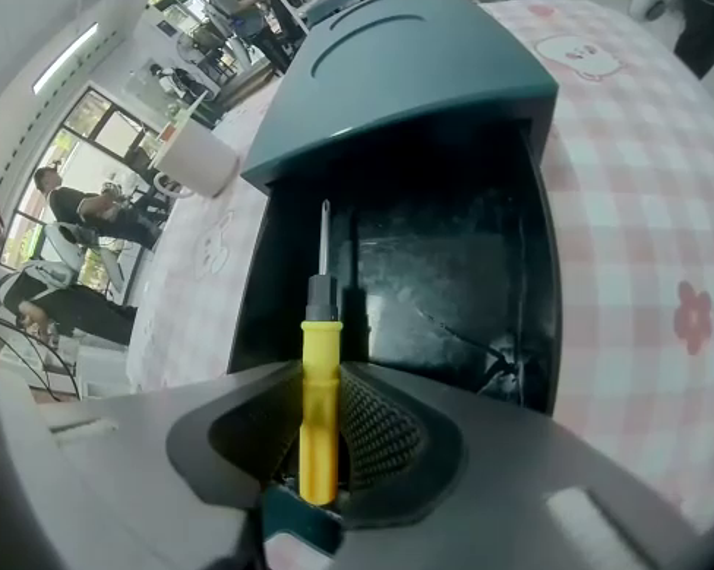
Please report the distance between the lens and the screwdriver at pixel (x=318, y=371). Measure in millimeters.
Somewhere near 105 millimeters.
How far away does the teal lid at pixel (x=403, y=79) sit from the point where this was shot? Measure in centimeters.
Depth: 7.3 centimeters.
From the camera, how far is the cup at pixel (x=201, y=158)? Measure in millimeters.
206 millimeters or so.
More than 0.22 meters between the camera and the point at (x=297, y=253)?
No
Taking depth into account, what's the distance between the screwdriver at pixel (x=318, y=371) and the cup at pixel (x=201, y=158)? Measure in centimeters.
They're about 28.1 centimeters apart.
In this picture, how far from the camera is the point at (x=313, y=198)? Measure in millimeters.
About 128 millimeters.
